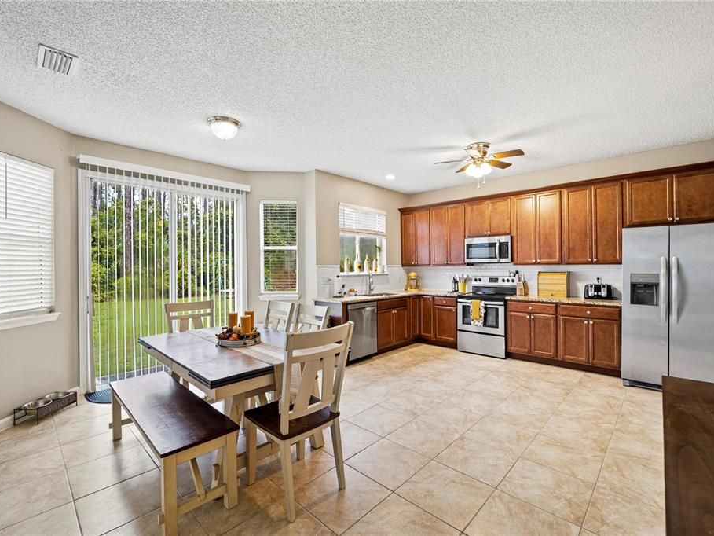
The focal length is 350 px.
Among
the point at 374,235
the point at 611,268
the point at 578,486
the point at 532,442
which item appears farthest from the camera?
the point at 374,235

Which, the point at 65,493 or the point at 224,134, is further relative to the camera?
the point at 224,134

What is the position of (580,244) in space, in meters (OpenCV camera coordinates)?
(3.04, -0.31, 4.65)

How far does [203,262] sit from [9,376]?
2063mm

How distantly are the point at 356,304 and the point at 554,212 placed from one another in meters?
3.10

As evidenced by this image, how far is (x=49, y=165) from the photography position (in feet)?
11.3

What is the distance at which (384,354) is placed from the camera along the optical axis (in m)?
5.34

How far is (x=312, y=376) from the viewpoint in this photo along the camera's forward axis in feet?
6.72

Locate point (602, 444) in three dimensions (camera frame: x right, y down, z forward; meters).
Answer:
(1.89, 1.36, 2.62)

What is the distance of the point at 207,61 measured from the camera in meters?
2.38

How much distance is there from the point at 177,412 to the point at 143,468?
2.04 feet

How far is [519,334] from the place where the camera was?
15.9ft

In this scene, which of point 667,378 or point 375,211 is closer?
point 667,378

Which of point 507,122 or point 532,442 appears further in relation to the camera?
point 507,122

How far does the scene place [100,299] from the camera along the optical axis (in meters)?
3.82

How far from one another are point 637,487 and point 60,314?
4972 mm

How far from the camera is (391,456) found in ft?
8.29

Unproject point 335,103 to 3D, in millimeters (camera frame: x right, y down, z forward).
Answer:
(-185, -1415, 2990)

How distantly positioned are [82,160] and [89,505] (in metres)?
3.24

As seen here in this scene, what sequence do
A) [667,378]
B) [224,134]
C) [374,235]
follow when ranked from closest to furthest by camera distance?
[667,378], [224,134], [374,235]

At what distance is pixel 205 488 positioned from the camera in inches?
84.9

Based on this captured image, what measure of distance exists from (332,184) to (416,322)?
2708 millimetres

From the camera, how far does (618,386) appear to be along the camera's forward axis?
3.87m
